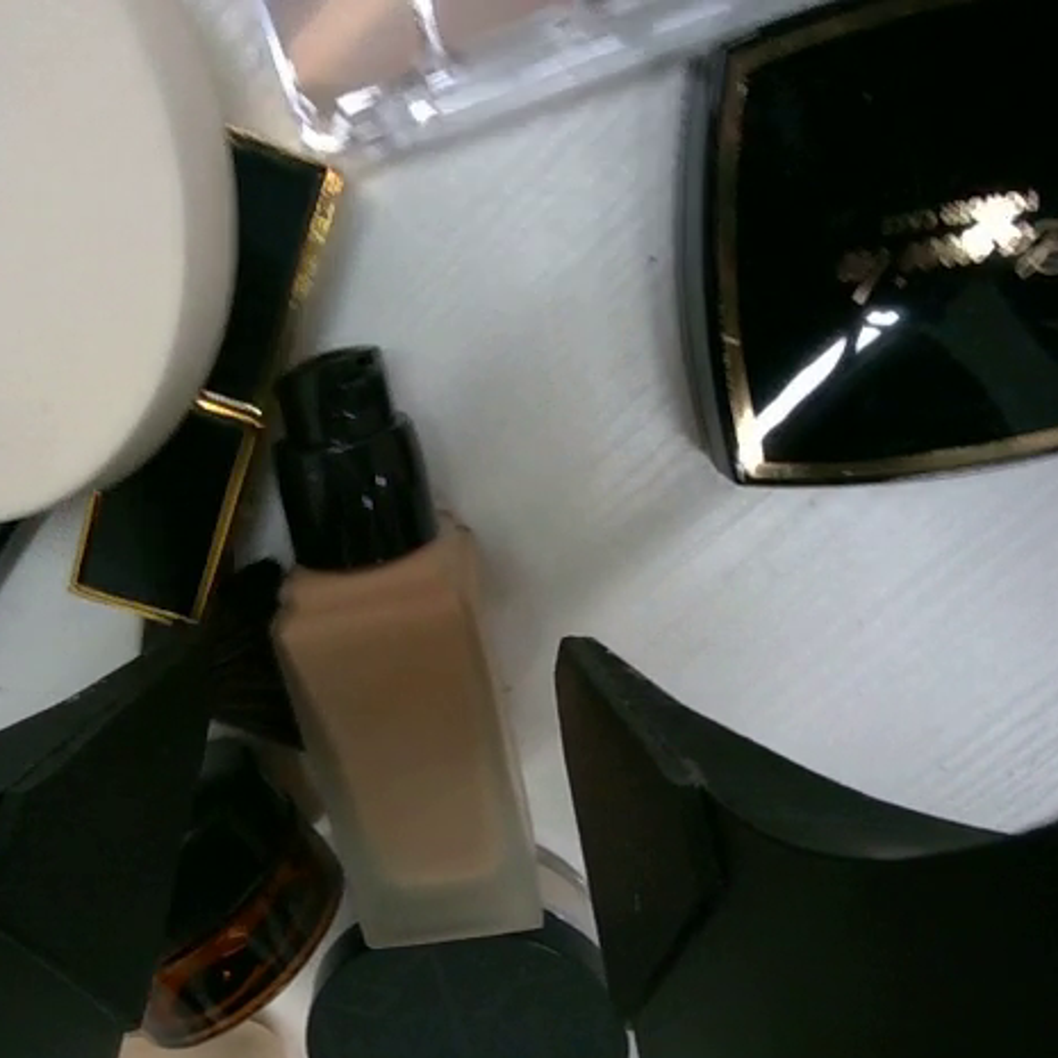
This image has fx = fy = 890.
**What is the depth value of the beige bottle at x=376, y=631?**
It's roughly 5 in from the lens.

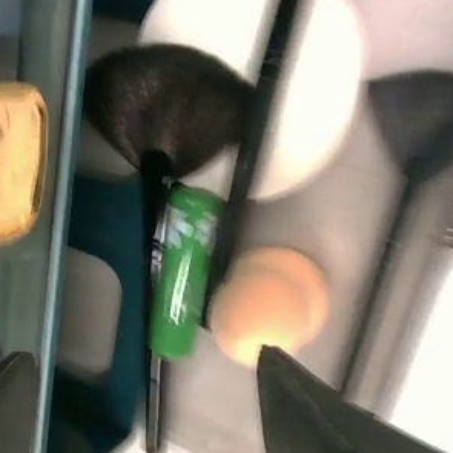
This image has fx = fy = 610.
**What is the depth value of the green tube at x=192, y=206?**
It's roughly 9 in from the lens.

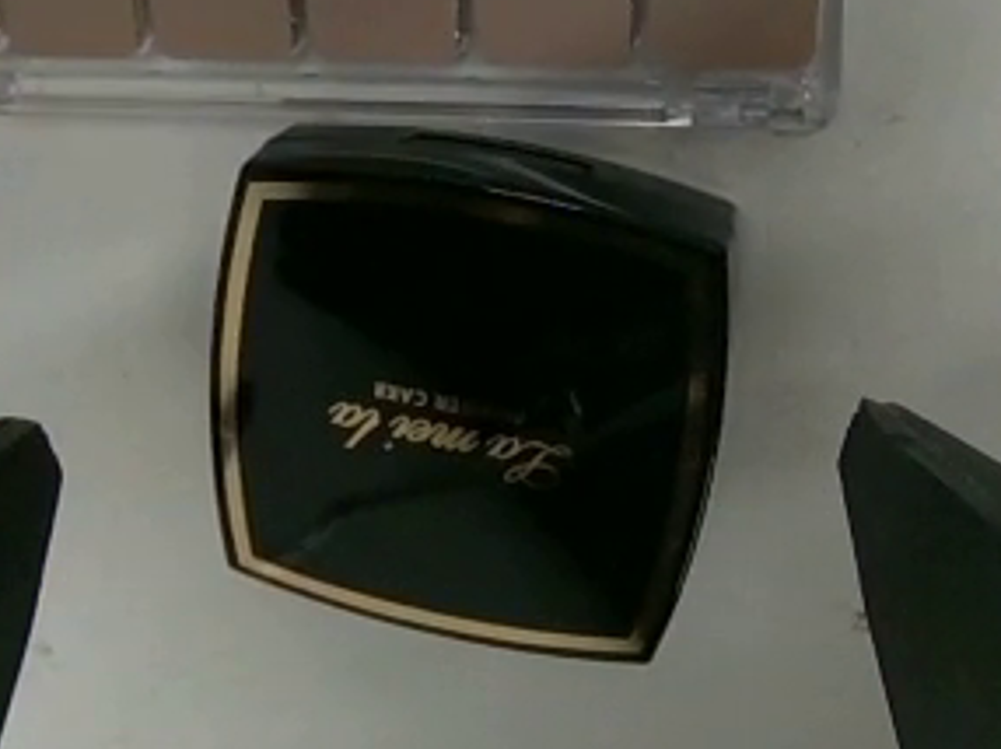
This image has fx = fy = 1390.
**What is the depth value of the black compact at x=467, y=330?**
It's roughly 7 in from the lens.

